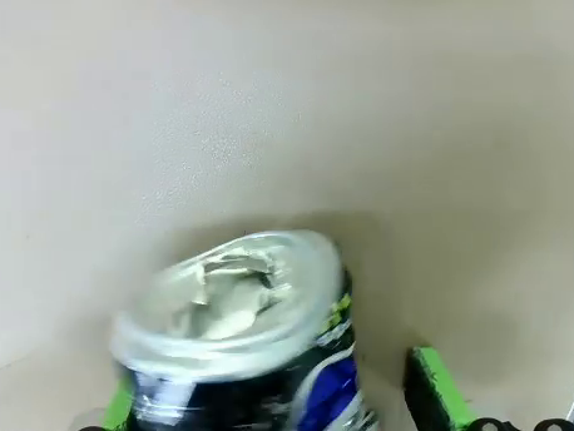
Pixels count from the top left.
[INFO] estimated depth of the crushed dark blue-black can at (248,345): 4 inches
[INFO] farther one between point (221,361) and point (35,163): point (35,163)
[INFO] distance point (35,163) to the crushed dark blue-black can at (248,345): 3 inches
[INFO] point (563,264) camera depth: 5 inches
[INFO] est. distance point (563,264) to point (221,361): 4 inches
[INFO] 3D distance between point (500,385) and point (179,84): 6 inches
[INFO] est. distance point (401,57) to point (100,218): 4 inches
[INFO] depth at point (500,385): 6 inches
